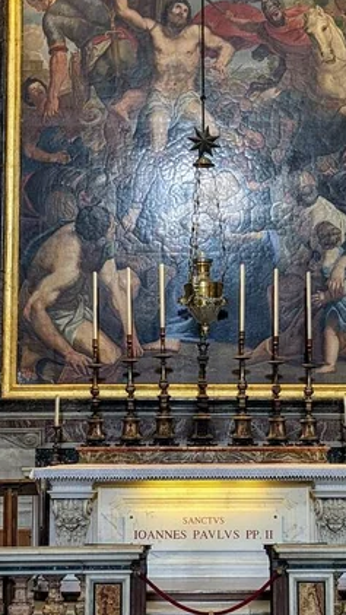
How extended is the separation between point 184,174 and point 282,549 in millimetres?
5944

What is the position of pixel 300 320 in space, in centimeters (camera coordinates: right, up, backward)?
(129, -13, -1428)

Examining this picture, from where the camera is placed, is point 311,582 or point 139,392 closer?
point 311,582

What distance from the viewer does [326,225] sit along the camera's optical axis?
14479 mm

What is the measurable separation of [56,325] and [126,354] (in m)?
0.83

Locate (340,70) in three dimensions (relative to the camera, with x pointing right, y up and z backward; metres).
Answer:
(1.76, 2.48, -14.67)

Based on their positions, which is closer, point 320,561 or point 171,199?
point 320,561

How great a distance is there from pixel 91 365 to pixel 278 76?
3.84m

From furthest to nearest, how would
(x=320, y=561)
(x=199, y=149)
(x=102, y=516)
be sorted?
(x=199, y=149)
(x=102, y=516)
(x=320, y=561)

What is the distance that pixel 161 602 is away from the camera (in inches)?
448

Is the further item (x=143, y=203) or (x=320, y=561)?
(x=143, y=203)

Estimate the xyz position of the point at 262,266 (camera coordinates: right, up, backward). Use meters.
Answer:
(0.91, 0.42, -14.38)

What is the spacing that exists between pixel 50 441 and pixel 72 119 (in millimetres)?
3348

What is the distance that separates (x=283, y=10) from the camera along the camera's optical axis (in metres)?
14.8

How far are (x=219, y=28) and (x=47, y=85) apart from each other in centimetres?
191

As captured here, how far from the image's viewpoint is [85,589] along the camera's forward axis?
9489mm

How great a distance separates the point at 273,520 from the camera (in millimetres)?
11618

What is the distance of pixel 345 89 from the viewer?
14.6m

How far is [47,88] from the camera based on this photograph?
1464 centimetres

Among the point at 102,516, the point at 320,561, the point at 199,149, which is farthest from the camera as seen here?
the point at 199,149

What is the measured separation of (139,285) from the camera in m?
14.4

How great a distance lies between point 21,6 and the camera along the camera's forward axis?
14.7 m

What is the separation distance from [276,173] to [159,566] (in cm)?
485
